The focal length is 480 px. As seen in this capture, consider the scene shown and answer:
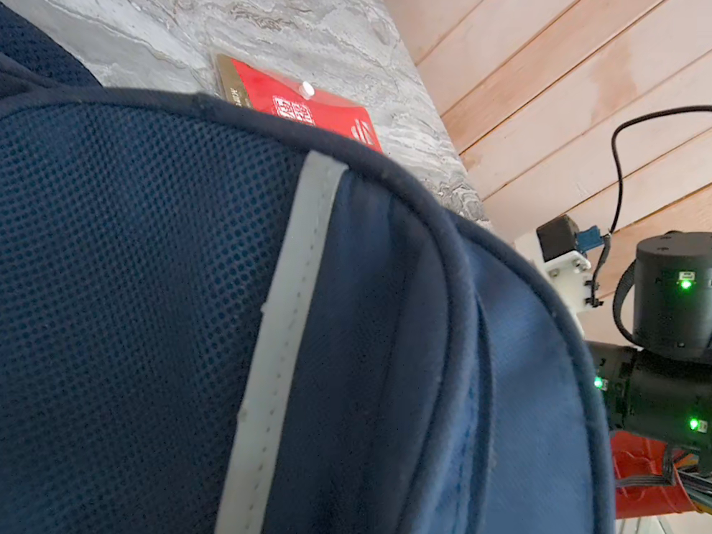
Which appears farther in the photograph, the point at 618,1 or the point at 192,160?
the point at 618,1

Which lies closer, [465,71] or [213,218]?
[213,218]

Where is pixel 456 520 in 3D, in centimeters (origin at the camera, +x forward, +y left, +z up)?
(8.6, -1.9, -4.5)

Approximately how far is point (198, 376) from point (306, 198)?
48mm

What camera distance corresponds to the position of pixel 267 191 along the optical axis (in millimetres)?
126

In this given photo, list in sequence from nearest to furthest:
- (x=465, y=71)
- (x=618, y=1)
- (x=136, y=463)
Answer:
(x=136, y=463)
(x=618, y=1)
(x=465, y=71)

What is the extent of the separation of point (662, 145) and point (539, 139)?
0.141 metres

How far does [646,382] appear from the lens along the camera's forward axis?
289 mm

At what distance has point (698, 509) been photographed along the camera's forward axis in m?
0.411

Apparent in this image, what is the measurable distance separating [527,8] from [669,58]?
171 mm

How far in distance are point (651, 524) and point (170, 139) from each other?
730 mm

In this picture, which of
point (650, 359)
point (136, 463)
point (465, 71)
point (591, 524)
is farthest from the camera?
point (465, 71)

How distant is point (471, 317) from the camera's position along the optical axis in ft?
0.320

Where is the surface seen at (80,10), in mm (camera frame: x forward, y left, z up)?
(327, 166, 143)

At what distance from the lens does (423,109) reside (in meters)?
0.594

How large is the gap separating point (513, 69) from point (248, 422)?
0.627m

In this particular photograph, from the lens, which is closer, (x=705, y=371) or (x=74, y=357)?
(x=74, y=357)

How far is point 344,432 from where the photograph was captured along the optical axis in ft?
0.337

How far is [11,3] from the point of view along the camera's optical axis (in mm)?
298

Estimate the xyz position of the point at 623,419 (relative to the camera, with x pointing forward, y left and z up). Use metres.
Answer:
(0.302, -0.179, -0.096)

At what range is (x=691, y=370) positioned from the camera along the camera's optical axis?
0.908 ft

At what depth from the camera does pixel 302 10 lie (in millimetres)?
496

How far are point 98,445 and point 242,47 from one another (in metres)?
0.362
